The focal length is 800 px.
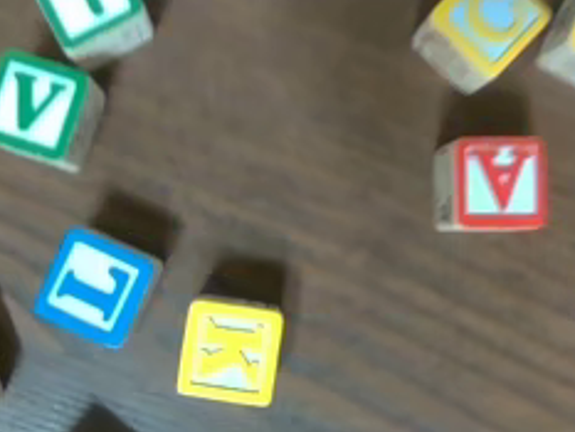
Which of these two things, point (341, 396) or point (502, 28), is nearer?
point (502, 28)

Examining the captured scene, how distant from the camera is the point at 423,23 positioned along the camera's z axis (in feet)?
0.895

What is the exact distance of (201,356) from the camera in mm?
252

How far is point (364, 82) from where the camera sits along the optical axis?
29.0cm

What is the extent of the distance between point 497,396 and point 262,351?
91 mm

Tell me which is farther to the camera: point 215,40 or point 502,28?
point 215,40

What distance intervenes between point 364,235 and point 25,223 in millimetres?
120

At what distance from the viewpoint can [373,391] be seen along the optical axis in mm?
285

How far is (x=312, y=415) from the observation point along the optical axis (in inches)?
11.16

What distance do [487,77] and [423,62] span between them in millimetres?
33

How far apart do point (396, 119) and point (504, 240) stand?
0.190 ft

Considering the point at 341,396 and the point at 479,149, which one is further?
the point at 341,396

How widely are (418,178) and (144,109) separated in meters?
0.101

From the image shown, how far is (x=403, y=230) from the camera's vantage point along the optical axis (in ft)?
0.945

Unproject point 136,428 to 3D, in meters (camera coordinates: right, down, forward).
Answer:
(-0.053, 0.074, 0.280)

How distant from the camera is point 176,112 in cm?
28.5

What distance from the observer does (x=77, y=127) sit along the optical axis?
0.258 meters

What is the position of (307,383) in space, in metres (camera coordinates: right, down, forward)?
(0.007, 0.059, 0.284)

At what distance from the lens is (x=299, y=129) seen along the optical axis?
0.288 metres

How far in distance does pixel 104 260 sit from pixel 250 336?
5.2cm

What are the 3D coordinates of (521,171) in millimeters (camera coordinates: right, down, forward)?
(75, -14, 261)
